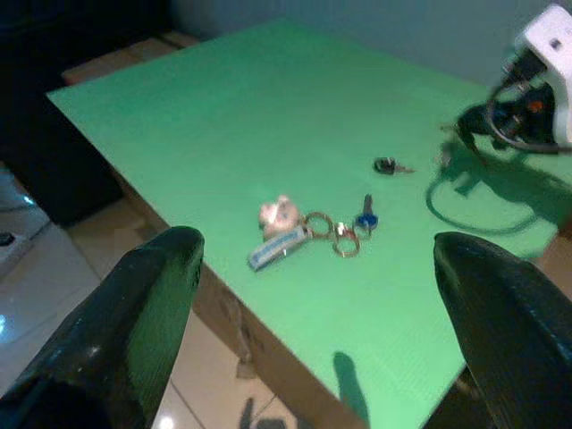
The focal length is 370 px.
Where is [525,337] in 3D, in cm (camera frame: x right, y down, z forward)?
(4.2, 2.1, 6.3)

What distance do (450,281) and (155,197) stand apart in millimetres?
326

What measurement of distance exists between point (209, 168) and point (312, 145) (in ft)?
0.40

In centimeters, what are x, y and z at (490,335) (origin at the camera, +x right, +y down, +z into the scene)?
(4.1, 2.4, 7.2)

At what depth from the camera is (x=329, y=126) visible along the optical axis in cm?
44.9

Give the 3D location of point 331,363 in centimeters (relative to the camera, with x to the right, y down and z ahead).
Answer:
(3.0, 10.2, 25.2)

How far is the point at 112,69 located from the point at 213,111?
0.49m

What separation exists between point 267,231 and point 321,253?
5.1 centimetres

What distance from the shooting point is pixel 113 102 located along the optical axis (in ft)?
1.61

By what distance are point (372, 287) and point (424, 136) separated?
0.23 metres

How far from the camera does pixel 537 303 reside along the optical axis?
0.06 m

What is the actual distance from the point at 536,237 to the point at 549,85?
5.27 inches

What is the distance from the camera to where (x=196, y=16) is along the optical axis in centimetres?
86.6

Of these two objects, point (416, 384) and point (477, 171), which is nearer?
point (416, 384)

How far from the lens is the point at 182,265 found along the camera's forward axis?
0.08m

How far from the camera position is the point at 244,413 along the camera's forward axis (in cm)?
71.9

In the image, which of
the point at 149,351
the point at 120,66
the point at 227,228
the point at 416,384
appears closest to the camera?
the point at 149,351

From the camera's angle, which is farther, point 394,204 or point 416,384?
point 394,204

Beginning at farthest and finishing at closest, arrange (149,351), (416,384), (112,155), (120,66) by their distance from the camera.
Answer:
(120,66)
(112,155)
(416,384)
(149,351)

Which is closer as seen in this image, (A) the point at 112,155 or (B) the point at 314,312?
(B) the point at 314,312

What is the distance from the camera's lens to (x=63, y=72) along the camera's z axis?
81.7cm

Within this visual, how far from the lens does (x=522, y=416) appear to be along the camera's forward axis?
6.4 cm

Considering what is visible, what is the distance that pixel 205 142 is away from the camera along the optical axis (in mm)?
427
